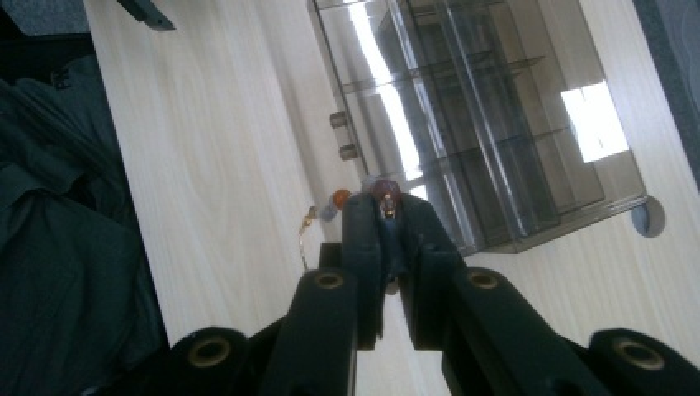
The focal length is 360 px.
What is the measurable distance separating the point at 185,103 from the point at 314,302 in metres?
0.308

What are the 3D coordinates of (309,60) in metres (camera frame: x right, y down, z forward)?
(-0.039, -0.134, 0.348)

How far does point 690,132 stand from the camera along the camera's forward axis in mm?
1178

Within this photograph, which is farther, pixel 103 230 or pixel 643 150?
pixel 643 150

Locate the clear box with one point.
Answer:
(497, 108)

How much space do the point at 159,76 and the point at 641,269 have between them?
534 mm

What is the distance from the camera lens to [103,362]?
0.353m

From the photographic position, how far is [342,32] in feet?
0.907

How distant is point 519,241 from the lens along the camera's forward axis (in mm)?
254

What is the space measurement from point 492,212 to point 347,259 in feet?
0.713

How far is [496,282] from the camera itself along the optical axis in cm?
7.2

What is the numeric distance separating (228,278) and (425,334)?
0.862 ft

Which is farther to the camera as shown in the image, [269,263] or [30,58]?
[30,58]

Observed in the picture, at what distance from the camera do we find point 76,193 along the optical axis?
1.208ft

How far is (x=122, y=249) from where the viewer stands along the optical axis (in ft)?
1.176

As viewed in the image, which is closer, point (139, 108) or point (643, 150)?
point (139, 108)

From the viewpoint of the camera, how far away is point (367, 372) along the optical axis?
1.063 feet

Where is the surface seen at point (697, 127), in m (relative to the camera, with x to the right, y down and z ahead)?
(1.152, -0.231, 1.181)
